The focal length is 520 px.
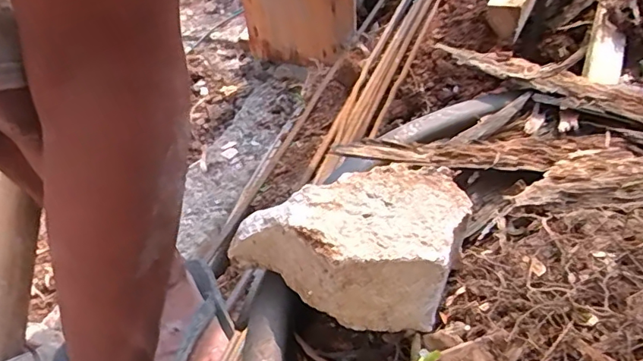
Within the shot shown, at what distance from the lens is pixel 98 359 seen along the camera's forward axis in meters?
0.320

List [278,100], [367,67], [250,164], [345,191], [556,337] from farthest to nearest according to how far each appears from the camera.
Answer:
[278,100], [250,164], [367,67], [345,191], [556,337]

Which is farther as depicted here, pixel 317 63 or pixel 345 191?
pixel 317 63

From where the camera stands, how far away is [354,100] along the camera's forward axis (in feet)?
3.019

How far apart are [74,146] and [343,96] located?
72.7 centimetres

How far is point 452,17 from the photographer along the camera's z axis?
0.998 m

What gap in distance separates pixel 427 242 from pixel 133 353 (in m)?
0.197

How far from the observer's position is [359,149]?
1.265ft

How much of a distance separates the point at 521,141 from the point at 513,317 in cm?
19.3

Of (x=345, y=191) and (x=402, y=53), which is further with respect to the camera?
(x=402, y=53)

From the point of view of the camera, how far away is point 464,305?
0.316m

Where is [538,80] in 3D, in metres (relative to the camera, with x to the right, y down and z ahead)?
(0.201, -0.092, 0.474)

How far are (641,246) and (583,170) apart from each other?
0.137 meters

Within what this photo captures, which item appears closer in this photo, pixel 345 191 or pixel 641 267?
pixel 641 267

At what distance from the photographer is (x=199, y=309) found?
631 millimetres

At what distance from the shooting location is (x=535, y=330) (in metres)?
0.266

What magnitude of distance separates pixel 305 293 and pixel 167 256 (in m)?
0.090

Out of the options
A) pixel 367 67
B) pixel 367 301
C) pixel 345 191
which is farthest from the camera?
pixel 367 67

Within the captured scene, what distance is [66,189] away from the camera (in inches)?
11.72

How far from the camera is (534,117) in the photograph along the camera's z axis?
1.529 ft

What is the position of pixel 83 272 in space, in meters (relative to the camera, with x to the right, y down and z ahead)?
(-0.142, 0.055, 0.309)

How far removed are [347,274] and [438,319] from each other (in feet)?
0.247

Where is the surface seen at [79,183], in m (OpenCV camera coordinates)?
(-0.135, 0.002, 0.290)
